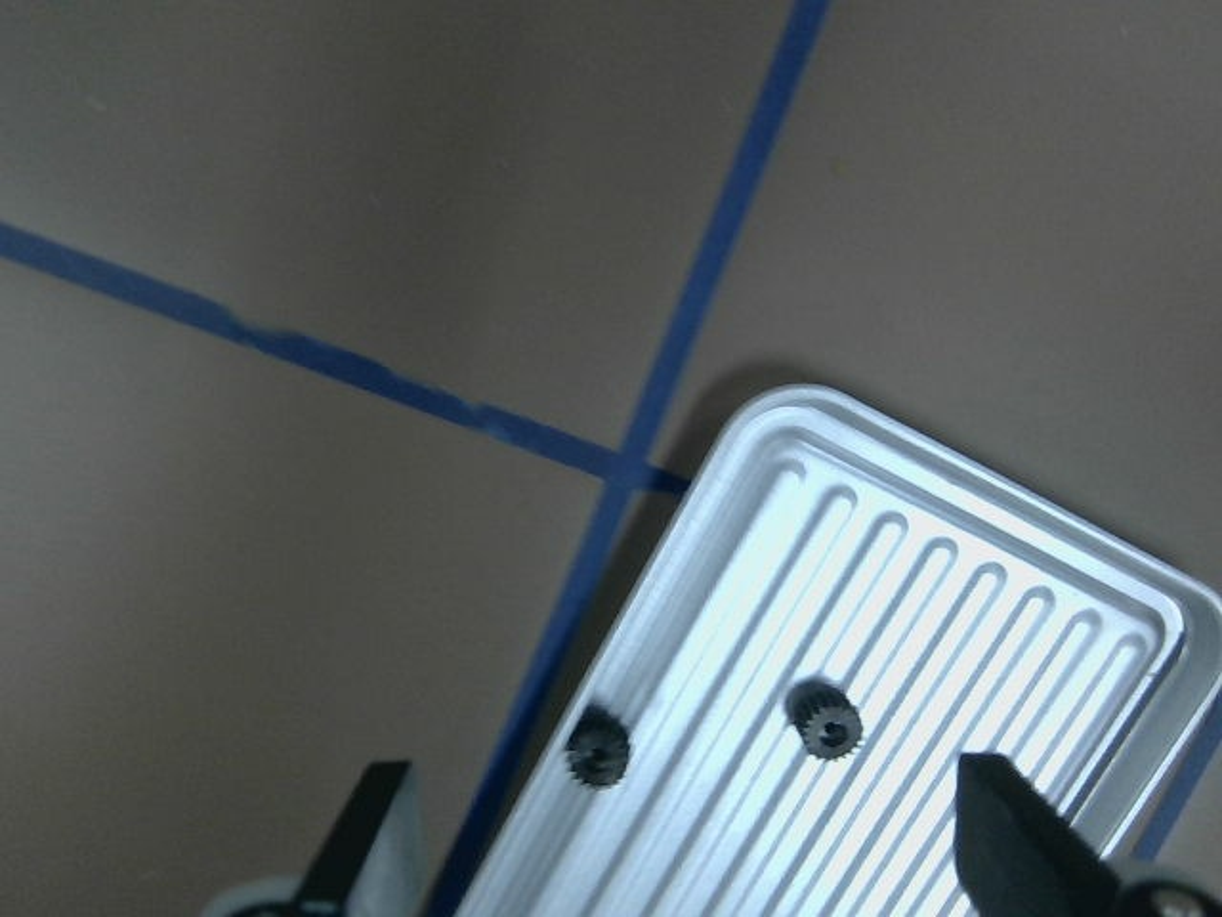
1. width of the small black toothed gear near column 825, row 717? I need it in metres. No need to be exact.
roughly 0.02 m
